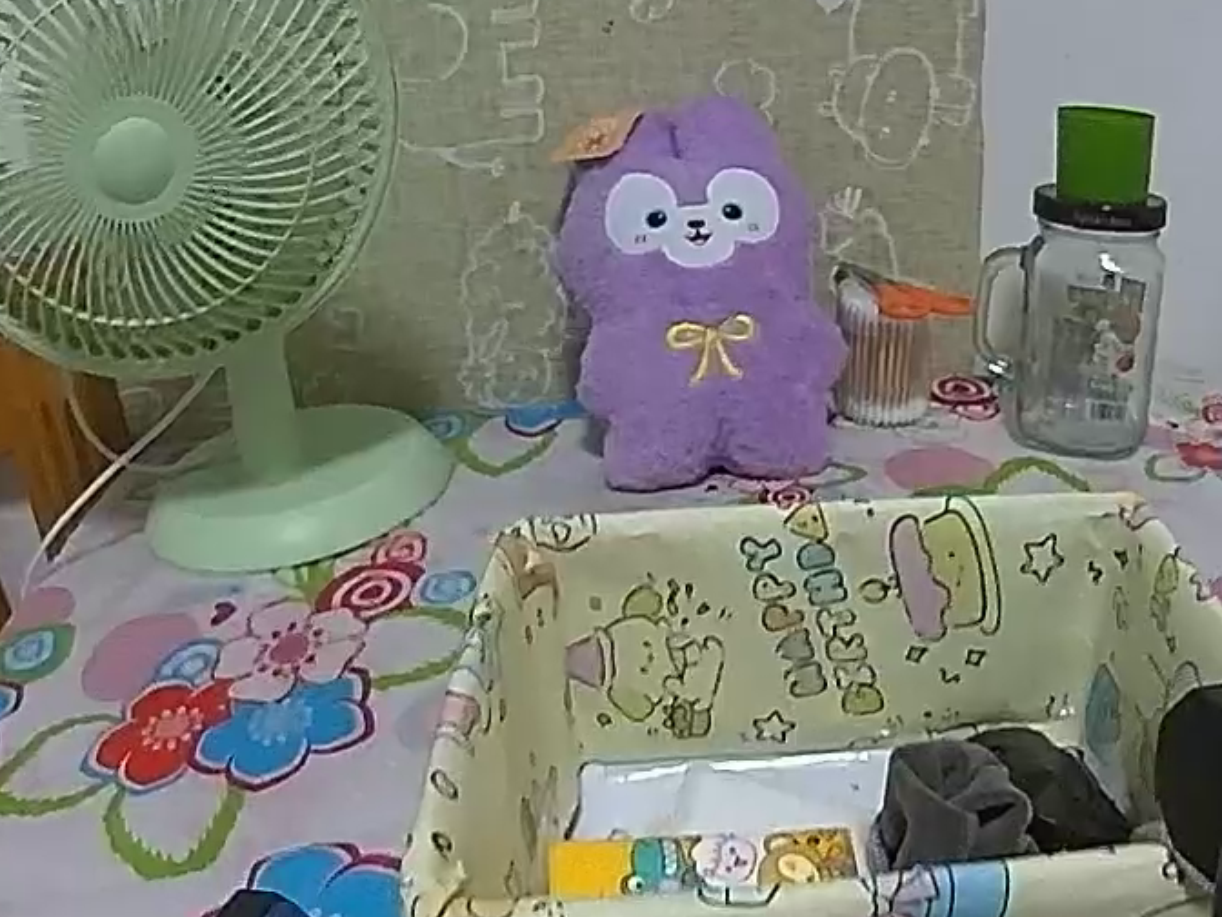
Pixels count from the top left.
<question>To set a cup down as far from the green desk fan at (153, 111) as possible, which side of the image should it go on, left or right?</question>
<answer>right</answer>
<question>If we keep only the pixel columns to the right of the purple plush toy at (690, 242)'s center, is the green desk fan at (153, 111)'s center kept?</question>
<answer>no</answer>
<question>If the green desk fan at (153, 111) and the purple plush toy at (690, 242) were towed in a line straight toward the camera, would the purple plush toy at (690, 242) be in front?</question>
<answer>no</answer>
